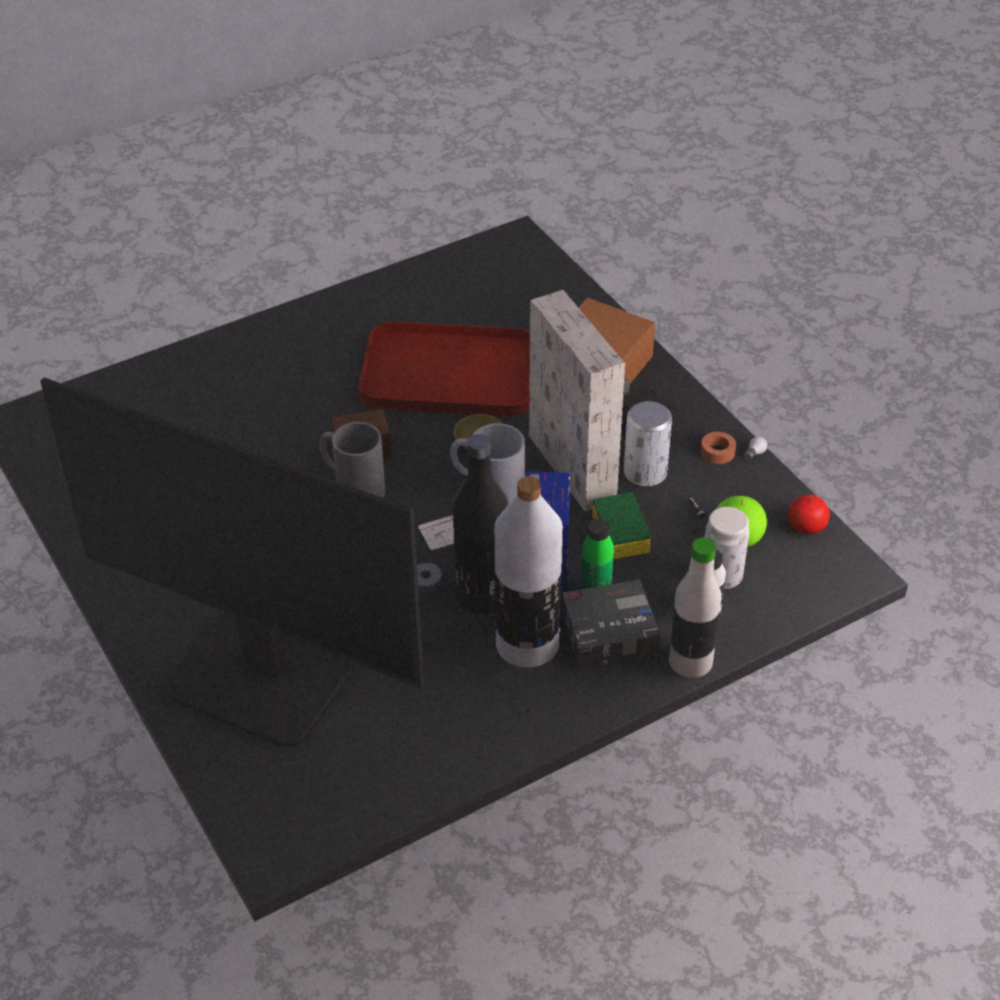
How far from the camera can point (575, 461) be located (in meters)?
2.522

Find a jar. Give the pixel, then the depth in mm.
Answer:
(730, 541), 2370 mm

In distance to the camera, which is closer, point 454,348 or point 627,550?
point 627,550

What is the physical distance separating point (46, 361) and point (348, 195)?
0.902 m

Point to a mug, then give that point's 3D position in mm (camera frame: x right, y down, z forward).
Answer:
(356, 456), at (-210, -64, 2485)

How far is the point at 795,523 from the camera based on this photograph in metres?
2.494

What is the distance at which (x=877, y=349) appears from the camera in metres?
3.838

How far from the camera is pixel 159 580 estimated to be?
7.455 feet

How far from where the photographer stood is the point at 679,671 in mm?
2328

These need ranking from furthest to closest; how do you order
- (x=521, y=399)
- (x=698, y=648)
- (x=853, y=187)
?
(x=853, y=187) → (x=521, y=399) → (x=698, y=648)

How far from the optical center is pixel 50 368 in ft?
12.495

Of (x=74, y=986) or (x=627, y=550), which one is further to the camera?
(x=74, y=986)

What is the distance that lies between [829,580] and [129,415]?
102.9 cm

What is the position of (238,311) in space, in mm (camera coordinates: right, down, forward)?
(-607, -438, 3947)

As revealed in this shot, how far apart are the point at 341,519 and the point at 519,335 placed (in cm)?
91.0

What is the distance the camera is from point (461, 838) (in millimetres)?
2928

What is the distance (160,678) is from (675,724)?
1.109 metres

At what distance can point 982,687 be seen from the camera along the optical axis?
124.17 inches

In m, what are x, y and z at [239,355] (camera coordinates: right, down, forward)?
(-0.431, -0.239, 2.813)
